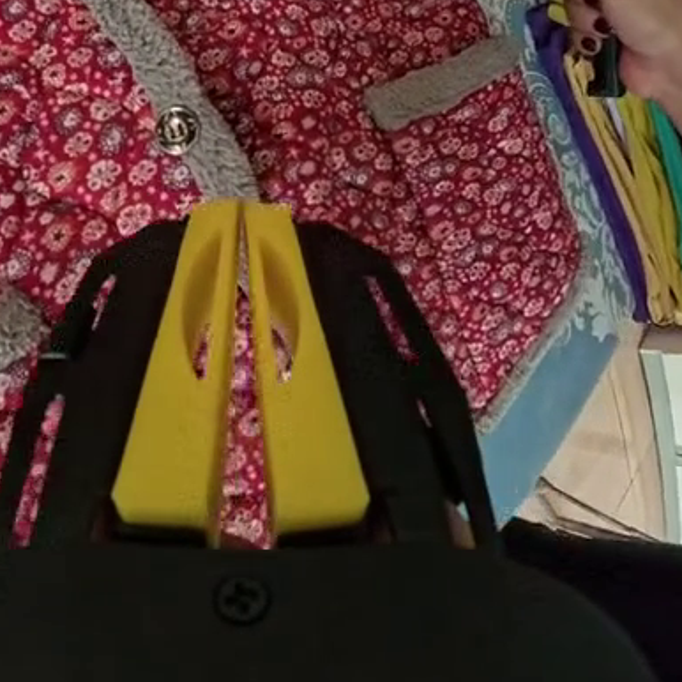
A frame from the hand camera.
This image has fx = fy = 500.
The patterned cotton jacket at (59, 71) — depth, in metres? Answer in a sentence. The depth of the patterned cotton jacket at (59, 71) is 0.212 metres.
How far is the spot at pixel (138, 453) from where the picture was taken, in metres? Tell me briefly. The depth of the spot at pixel (138, 453) is 0.070 metres.
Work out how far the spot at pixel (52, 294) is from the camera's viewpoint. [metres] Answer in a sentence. The scene depth at the spot at pixel (52, 294) is 0.228 metres.
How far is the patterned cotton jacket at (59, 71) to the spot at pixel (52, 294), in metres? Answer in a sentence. Measured point to point, the patterned cotton jacket at (59, 71) and the spot at pixel (52, 294) are 0.125 metres apart.
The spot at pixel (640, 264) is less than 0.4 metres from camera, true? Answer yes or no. no
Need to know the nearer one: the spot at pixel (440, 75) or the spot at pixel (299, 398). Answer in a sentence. Of the spot at pixel (440, 75) and the spot at pixel (299, 398), nearest the camera position is the spot at pixel (299, 398).
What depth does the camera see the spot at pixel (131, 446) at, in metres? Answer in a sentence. The camera is separated from the spot at pixel (131, 446) by 0.071 metres.
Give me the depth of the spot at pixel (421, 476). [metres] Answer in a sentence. From the viewpoint of this photo, the spot at pixel (421, 476) is 0.076 metres away.
